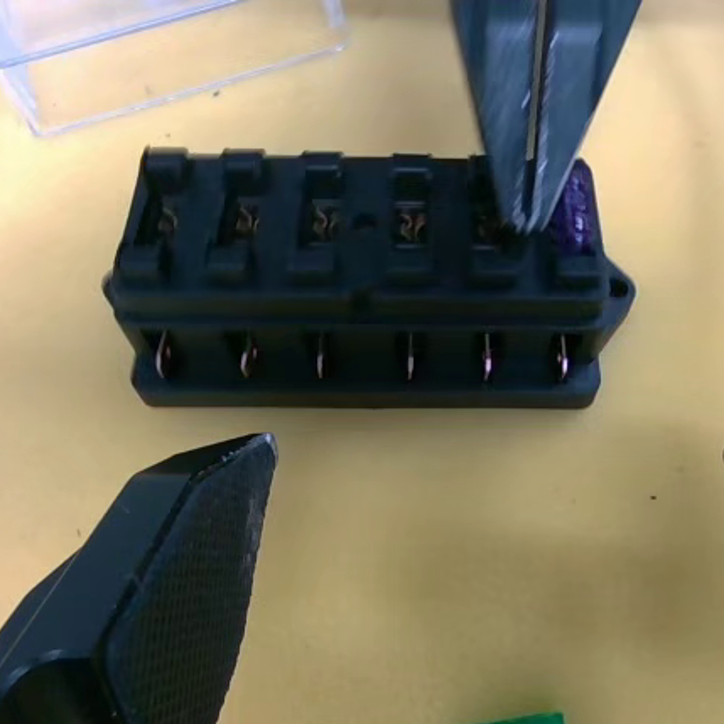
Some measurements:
Would a person carrying the black fuse box near (314,279) over to the purple fuse have to move it toward the right or the left side of the photo?

Right.

Is the 31 millimeters opening of the gripper wide enough for the black fuse box near (314,279)? Reply YES or NO.

NO.

